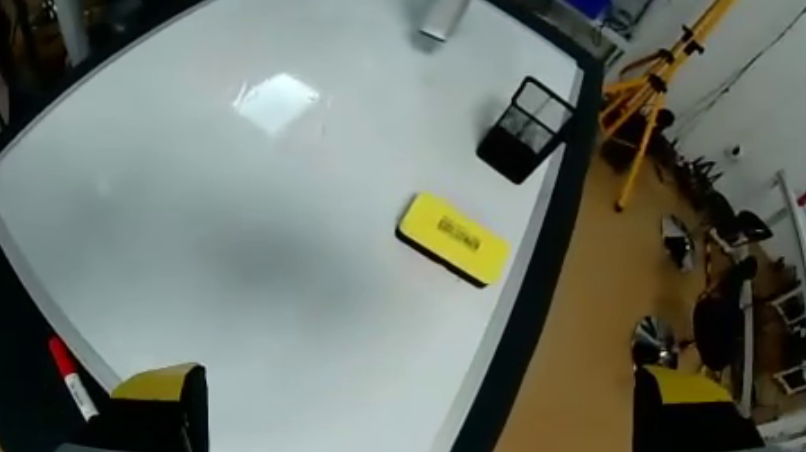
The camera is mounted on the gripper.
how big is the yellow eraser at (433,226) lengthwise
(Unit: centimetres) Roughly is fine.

about 11 cm

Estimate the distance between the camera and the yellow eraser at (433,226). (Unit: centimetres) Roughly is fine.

about 36 cm

